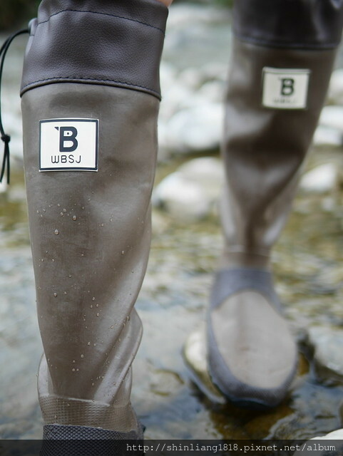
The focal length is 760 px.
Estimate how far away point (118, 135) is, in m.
0.856
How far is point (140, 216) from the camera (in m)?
0.886
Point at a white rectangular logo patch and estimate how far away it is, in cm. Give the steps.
Location: (68, 144)
Endpoints: (39, 148), (97, 142)
Apparent size = √((97 - 39)² + (148 - 142)²) = 58 px
Actual size ≈ 6.5 cm
Depth = focal length × actual size / apparent size = 760 × 6.5 / 58 = 85.2 cm
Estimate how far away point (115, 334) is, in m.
0.880
